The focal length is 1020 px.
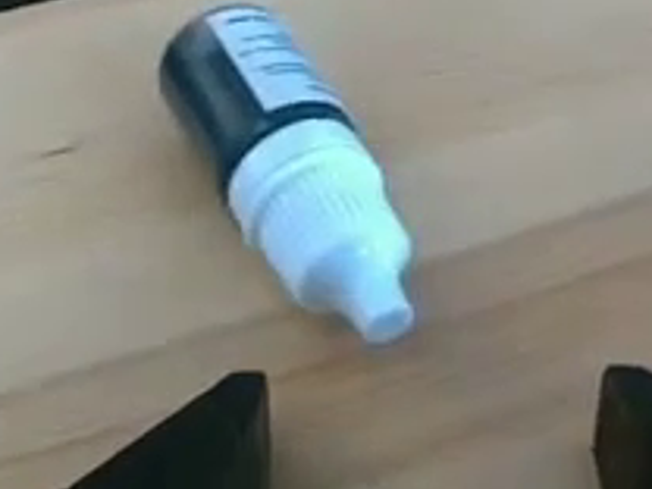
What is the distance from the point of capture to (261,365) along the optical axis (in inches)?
4.67

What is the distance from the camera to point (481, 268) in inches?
4.95

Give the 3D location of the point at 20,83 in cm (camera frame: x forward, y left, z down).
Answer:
(15.1, 4.4, -2.4)

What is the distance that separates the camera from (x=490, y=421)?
112 millimetres

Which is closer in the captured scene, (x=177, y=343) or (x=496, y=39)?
(x=177, y=343)

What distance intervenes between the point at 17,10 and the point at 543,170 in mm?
86

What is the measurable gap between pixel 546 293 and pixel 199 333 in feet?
0.14

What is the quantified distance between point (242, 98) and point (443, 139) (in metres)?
0.04

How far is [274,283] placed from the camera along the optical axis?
126 mm

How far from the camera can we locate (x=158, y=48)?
0.15 m

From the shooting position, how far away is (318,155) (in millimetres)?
110

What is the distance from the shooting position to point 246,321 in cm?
12.3

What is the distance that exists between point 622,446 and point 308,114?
0.05m

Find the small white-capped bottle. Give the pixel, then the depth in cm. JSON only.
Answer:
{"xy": [277, 164], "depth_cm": 11.0}

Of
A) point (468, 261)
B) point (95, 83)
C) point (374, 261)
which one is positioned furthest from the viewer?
point (95, 83)

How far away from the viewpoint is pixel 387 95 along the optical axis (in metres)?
0.15

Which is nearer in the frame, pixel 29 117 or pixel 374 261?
pixel 374 261

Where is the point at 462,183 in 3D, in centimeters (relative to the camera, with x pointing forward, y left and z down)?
(13.5, -1.8, -0.8)
